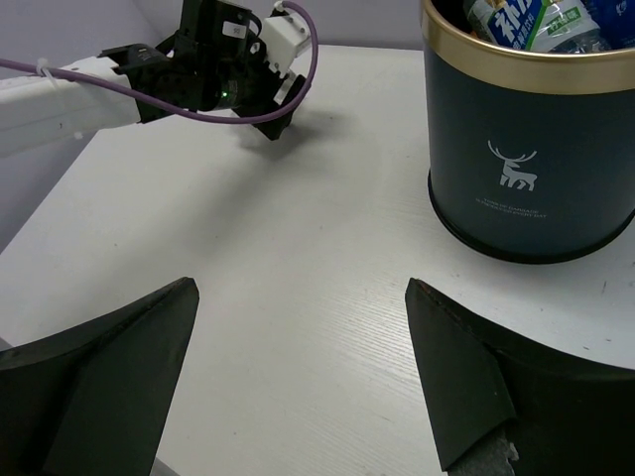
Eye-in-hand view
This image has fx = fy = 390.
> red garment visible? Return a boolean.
False
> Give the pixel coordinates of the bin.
526,129
